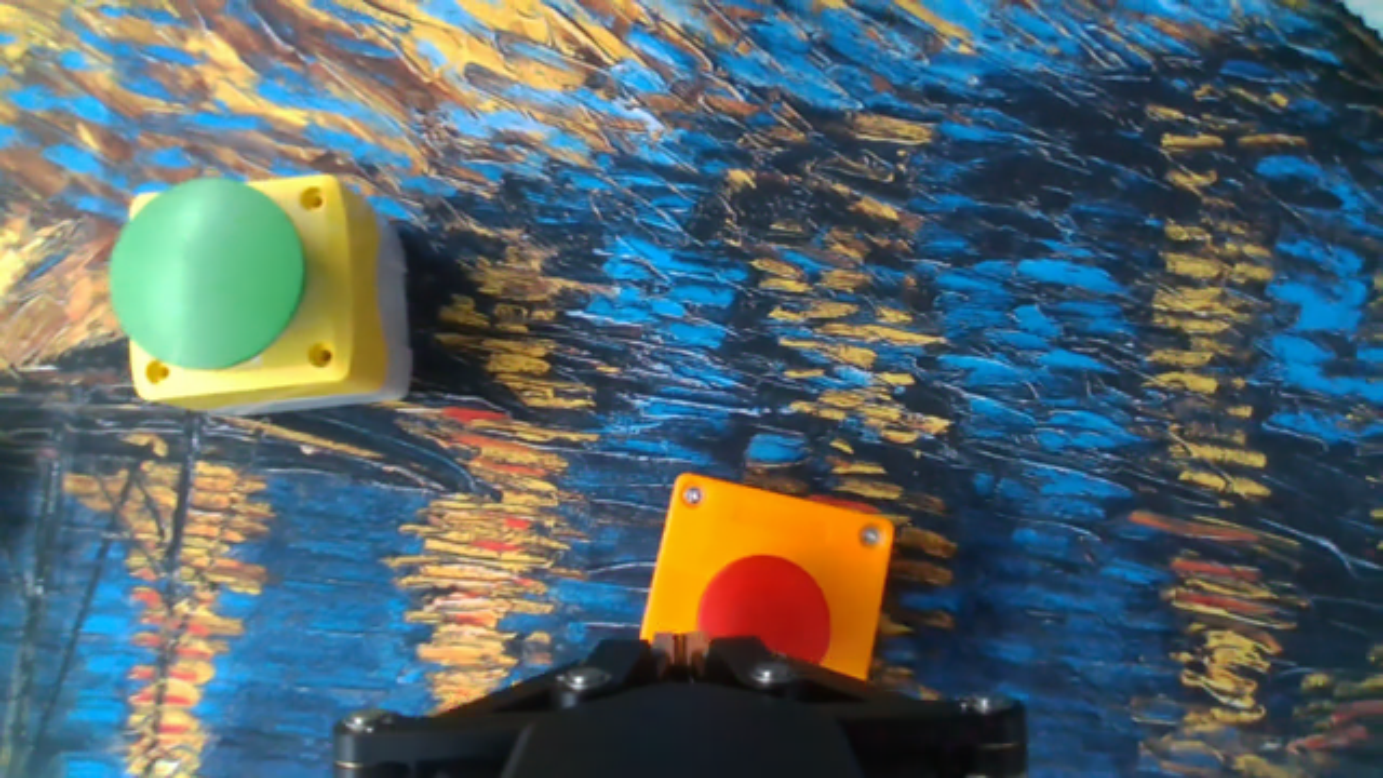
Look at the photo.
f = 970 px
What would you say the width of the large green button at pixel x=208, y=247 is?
My estimate is 2.3 inches.
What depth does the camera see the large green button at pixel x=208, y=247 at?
About 11.7 inches from the camera.
